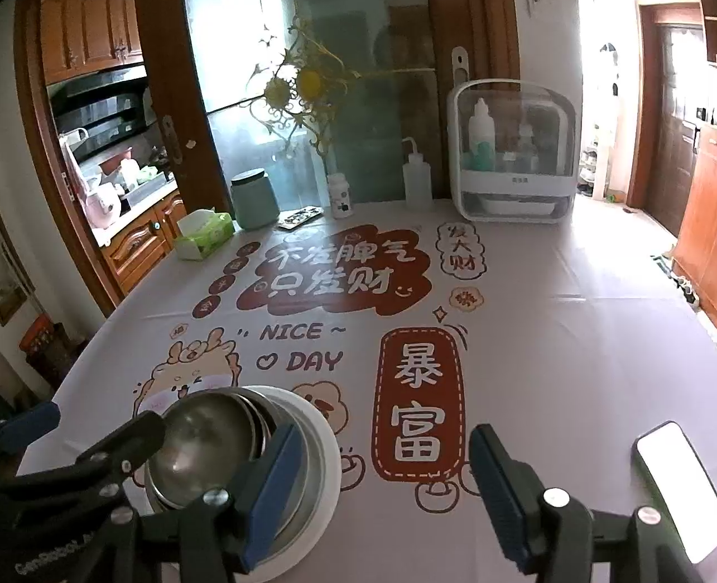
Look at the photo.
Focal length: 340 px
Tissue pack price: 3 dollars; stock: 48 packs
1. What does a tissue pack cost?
3 dollars
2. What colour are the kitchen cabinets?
The kitchen cabinets are brown.
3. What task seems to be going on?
Handling or stacking bowls and plates
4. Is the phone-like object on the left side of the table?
No, it's on the right side.
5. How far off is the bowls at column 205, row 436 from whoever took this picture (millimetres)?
Approximately 251 mm
